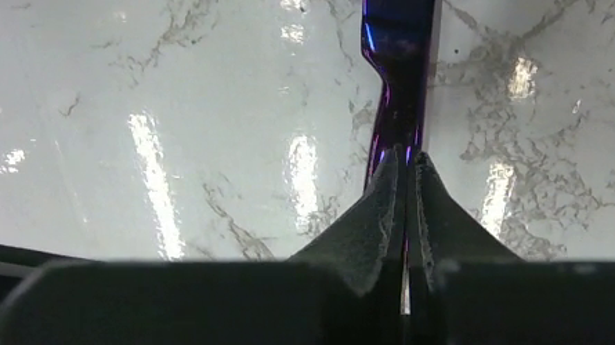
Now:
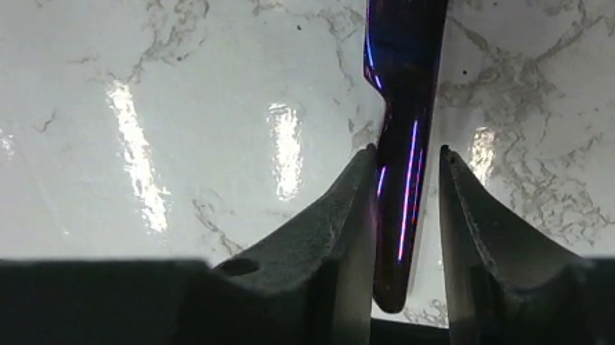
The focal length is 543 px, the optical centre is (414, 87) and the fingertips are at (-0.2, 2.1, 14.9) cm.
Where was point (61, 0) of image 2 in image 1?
out of view
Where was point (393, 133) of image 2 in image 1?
[389, 114]
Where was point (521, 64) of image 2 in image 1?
[509, 42]
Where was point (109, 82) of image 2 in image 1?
[129, 66]
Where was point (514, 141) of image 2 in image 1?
[506, 120]
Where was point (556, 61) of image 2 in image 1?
[541, 39]
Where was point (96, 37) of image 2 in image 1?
[118, 23]
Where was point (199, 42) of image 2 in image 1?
[212, 25]
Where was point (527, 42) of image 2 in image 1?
[513, 20]
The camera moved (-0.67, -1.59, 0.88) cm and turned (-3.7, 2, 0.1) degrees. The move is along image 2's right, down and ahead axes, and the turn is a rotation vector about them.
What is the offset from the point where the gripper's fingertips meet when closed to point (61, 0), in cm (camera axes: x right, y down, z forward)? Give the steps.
In image 1: out of view, so can't triangulate
Estimated depth ≈ 14.1 cm
Right of the camera = (x − centre x) × depth / focal length = (61 − 414) × 14.1 / 543 = -9.2 cm
Down from the camera = (y − centre y) × depth / focal length = (0 − 87) × 14.1 / 543 = -2.3 cm
Offset = (right, down, depth) − fingertips = (-9.2, -2.3, 14.1) − (-0.2, 2.1, 14.9) = (-9.0, -4.4, -0.8) cm
Between the fingers? no
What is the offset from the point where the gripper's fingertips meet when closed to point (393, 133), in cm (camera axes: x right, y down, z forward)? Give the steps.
In image 1: (389, 114)
Lens distortion: small
Without the rotation = (389, 114) rotated by (3.7, -2, -0.1) degrees = (370, 79)
Disparity in y = 79 − 133 = -54 px
Pixels from centre = 79 − 87 = -8 px
Depth = (focal length × move down − pixels from centre × move ahead) / disparity = (543 × (-1.59) − (-8) × 0.88) / (-54) = (-863.37 − (-7.04)) / (-54) = -856.33 / (-54) = 15.9 cm
Right of the camera = (x − centre x) × depth / focal length = (393 − 414) × 15.9 / 543 = -0.6 cm
Down from the camera = (y − centre y) × depth / focal length = (133 − 87) × 15.9 / 543 = 1.3 cm
Offset = (right, down, depth) − fingertips = (-0.6, 1.3, 15.9) − (-0.2, 2.1, 14.9) = (-0.4, -0.8, 1.0) cm
Between the fingers? maybe
